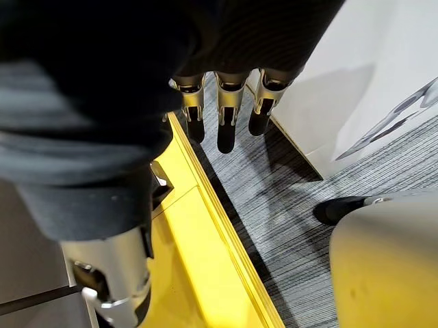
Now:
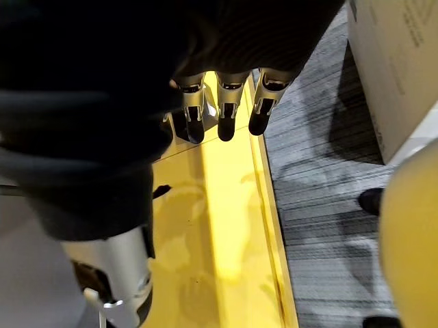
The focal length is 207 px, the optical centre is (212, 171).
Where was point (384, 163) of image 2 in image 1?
[321, 178]
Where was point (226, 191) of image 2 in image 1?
[195, 249]
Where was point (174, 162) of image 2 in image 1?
hidden
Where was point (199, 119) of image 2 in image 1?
on the gripper
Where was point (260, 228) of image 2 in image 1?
[233, 275]
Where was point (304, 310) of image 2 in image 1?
out of view
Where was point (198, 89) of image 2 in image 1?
on the gripper
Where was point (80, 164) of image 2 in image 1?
on the gripper
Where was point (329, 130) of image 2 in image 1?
[270, 162]
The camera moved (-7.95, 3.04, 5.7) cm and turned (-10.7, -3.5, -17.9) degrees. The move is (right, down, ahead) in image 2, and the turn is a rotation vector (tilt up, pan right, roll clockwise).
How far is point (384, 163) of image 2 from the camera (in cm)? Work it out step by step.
Same point in image 1: (321, 178)
Lens distortion: small
With the camera's turn undone = (321, 178) rotated by (10.7, 3.5, 17.9) degrees = (335, 176)
Disparity in x = 335 - 384 = -49 px
Pixels from centre = 335 - 212 = 123 px
Depth = (focal length * move right - pixels from centre * move ahead) / disparity = (207 * (-7.95) - 123 * 5.7) / (-49) = (-1645.65 - 701.1) / (-49) = -2346.75 / (-49) = 47.9 cm
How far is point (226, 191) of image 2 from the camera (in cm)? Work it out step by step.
Same point in image 1: (195, 249)
Lens distortion: small
With the camera's turn undone = (195, 249) rotated by (10.7, 3.5, 17.9) degrees = (192, 201)
Disparity in x = 192 - 226 = -34 px
Pixels from centre = 192 - 212 = -20 px
Depth = (focal length * move right - pixels from centre * move ahead) / disparity = (207 * (-7.95) - (-20) * 5.7) / (-34) = (-1645.65 - (-114)) / (-34) = -1531.65 / (-34) = 45.0 cm
